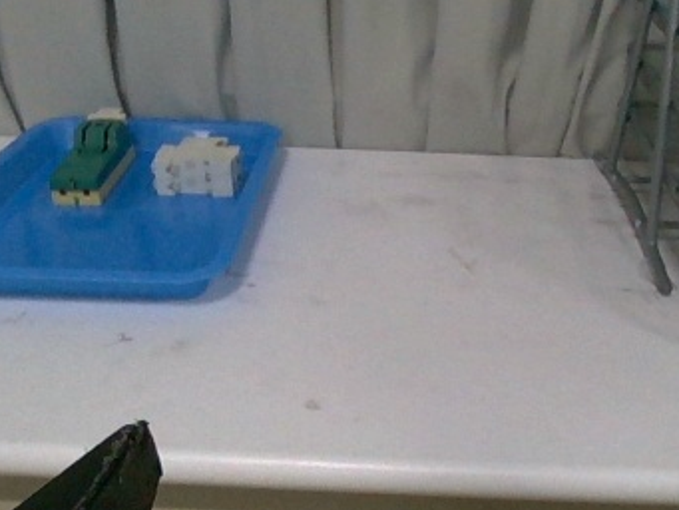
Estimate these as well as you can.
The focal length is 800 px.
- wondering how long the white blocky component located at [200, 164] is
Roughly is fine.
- around 81mm
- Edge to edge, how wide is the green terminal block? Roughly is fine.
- around 56mm
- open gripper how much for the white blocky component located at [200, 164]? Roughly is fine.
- around 53mm
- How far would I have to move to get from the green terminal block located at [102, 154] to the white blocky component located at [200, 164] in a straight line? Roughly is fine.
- around 99mm
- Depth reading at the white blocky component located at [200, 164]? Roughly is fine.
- around 733mm
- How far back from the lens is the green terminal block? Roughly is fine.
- around 750mm
